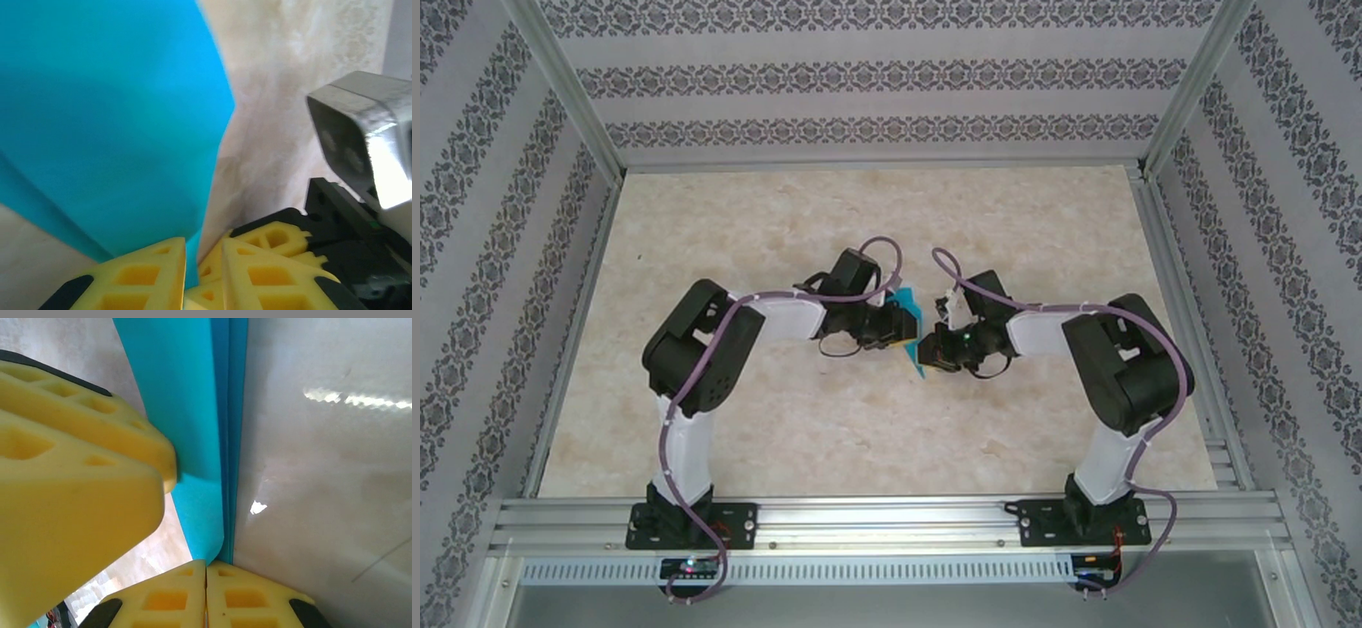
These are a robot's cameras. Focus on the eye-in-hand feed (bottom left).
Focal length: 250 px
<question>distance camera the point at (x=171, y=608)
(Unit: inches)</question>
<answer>The camera is 2.8 in from the point at (x=171, y=608).</answer>
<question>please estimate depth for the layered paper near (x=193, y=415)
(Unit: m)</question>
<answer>It's roughly 0.070 m from the lens.</answer>
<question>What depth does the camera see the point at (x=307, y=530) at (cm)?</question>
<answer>Roughly 6.2 cm.</answer>
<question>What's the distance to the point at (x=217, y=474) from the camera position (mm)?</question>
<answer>Depth: 71 mm.</answer>
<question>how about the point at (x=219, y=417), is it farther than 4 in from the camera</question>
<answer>No</answer>
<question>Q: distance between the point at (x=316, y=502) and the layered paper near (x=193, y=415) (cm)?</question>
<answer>They're about 3.9 cm apart.</answer>
